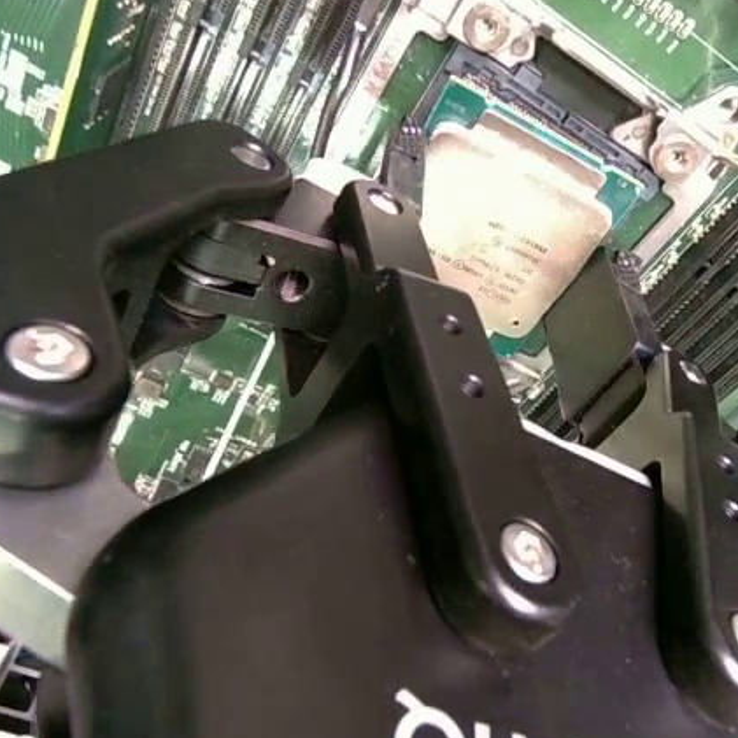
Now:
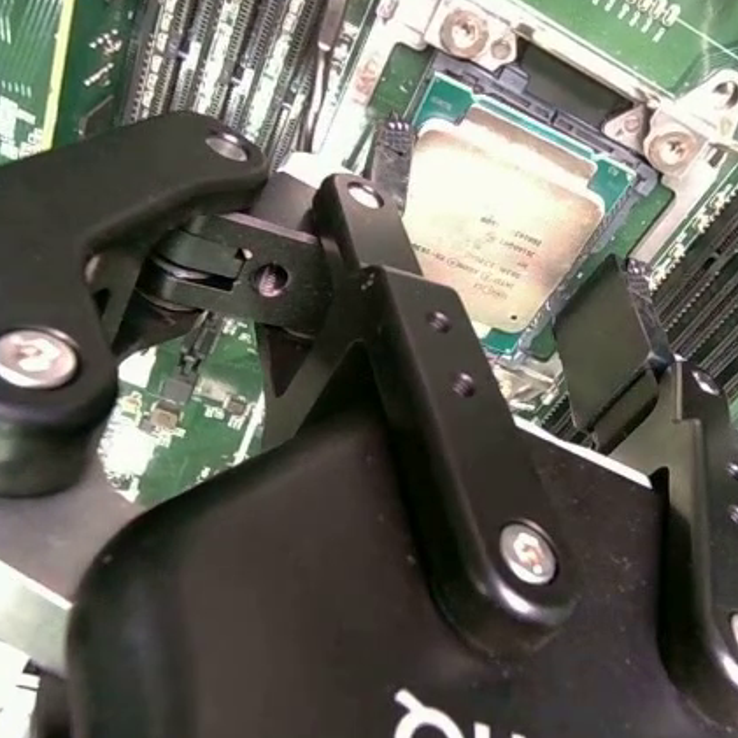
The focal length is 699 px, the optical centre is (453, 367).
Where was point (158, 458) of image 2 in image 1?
[138, 428]
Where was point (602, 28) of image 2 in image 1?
[618, 35]
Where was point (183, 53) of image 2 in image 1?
[204, 22]
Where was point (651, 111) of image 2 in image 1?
[659, 119]
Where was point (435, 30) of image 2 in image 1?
[458, 22]
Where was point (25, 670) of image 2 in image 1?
out of view
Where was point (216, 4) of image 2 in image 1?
out of view
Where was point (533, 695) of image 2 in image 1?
on the gripper
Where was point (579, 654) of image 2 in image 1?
on the gripper
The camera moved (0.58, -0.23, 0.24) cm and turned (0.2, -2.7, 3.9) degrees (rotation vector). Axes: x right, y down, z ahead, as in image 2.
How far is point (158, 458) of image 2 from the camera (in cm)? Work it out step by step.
In image 1: (138, 428)
Lens distortion: small
Corrected for the turn = (138, 428) rotated by (-0.2, 2.7, -3.9) degrees = (182, 449)
Shift in x = 182 - 158 = 24 px
Pixels from centre = 182 - 453 = -271 px
Depth = (focal length * move right - pixels from centre * move ahead) / shift = (699 * 0.58 - (-271) * 0.24) / 24 = (405.42 - (-65.04)) / 24 = 470.46 / 24 = 19.6 cm
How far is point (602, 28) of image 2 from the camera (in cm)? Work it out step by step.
In image 1: (618, 35)
Lens distortion: small
Corrected for the turn = (618, 35) rotated by (-0.2, 2.7, -3.9) degrees = (630, 22)
Shift in x = 630 - 602 = 28 px
Pixels from centre = 630 - 453 = 177 px
Depth = (focal length * move right - pixels from centre * move ahead) / shift = (699 * 0.58 - 177 * 0.24) / 28 = (405.42 - 42.48) / 28 = 362.94 / 28 = 13.0 cm
